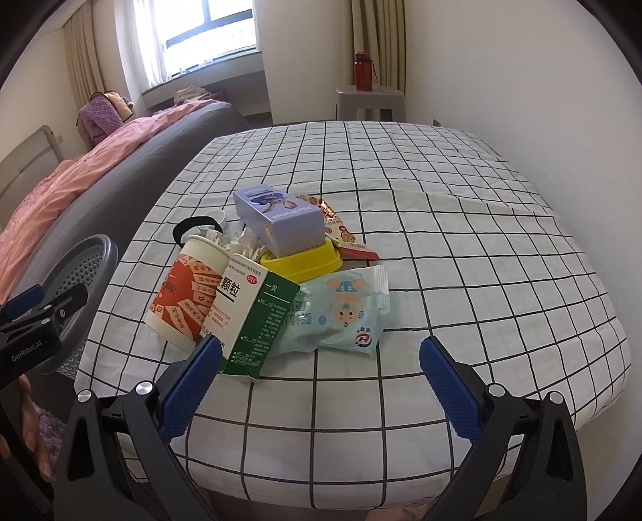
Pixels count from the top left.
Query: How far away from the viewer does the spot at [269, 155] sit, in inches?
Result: It's about 17.1 inches away.
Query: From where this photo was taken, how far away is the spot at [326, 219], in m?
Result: Roughly 0.254 metres.
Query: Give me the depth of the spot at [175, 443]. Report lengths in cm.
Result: About 12.7 centimetres from the camera.
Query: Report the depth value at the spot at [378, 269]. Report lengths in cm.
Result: It's roughly 19.3 centimetres from the lens.
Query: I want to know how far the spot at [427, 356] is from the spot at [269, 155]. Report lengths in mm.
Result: ~447 millimetres
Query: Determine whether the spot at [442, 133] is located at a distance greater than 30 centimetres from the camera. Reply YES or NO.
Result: YES
